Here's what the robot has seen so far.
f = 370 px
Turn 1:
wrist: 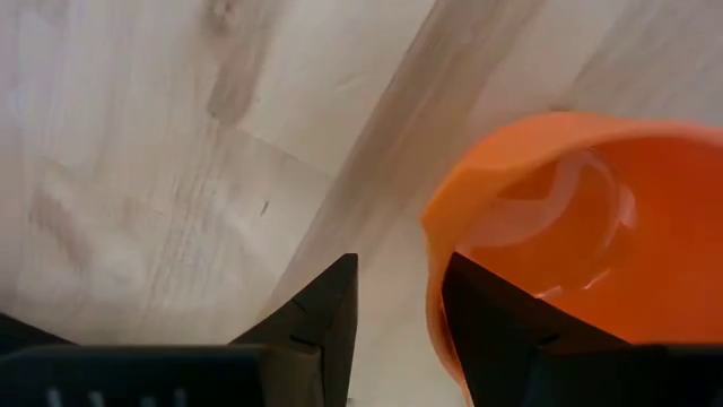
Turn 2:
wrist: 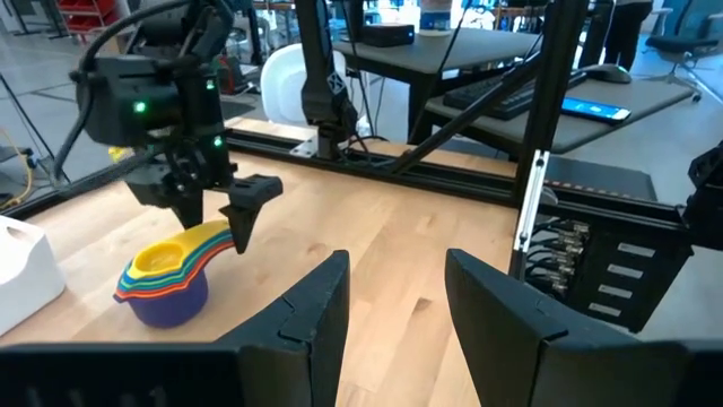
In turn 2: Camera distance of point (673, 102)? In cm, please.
about 87.0 centimeters
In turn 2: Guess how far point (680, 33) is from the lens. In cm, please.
about 345.6 centimeters
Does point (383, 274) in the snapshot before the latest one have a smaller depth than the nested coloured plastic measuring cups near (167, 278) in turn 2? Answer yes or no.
yes
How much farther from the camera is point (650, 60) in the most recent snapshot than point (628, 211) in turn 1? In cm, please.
349.6 centimeters
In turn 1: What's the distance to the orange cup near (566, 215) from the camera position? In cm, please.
about 12.5 centimeters
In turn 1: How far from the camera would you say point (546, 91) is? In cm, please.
about 11.1 centimeters
